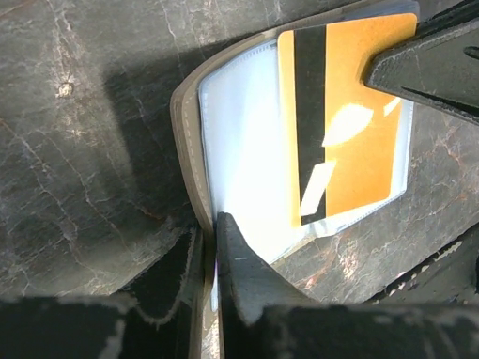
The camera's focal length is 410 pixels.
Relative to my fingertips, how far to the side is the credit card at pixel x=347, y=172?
Right: 6.1 centimetres
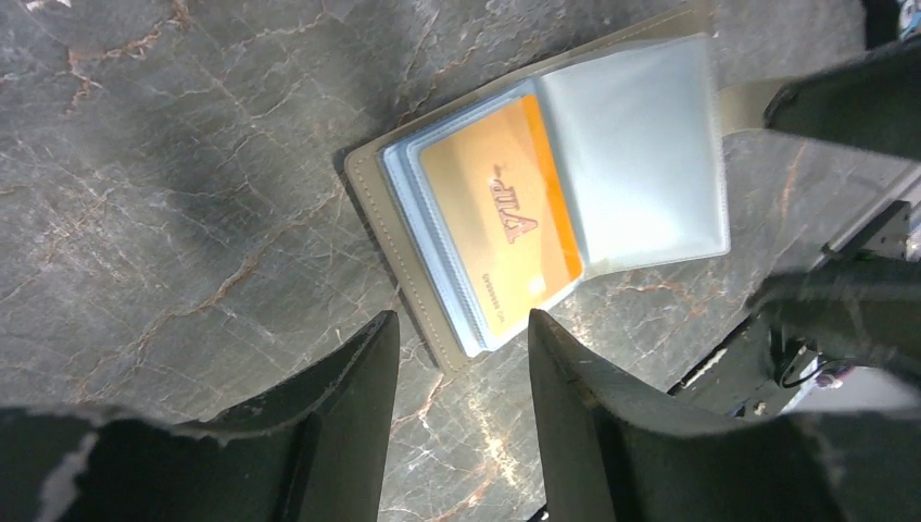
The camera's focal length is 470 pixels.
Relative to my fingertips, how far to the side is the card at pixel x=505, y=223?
Right: 1.7 centimetres
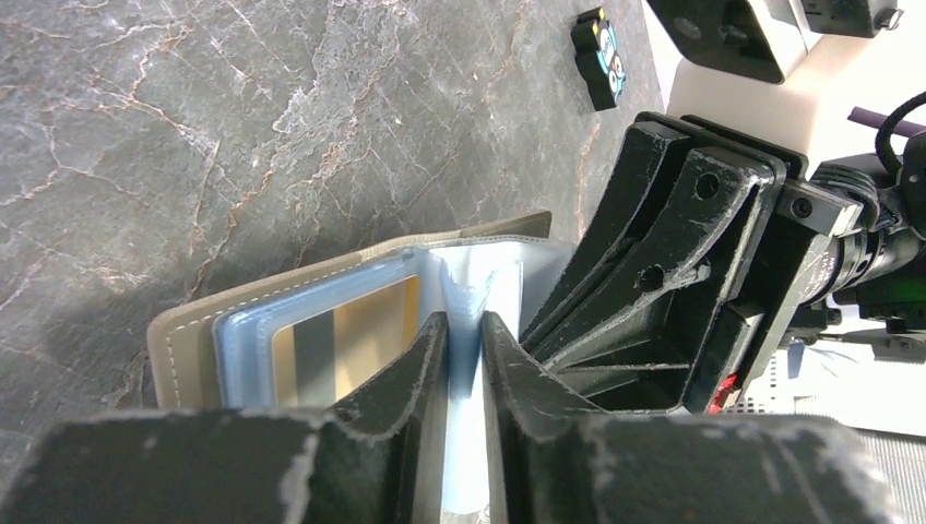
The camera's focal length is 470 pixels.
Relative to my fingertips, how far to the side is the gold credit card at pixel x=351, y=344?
Left: 3.3 centimetres
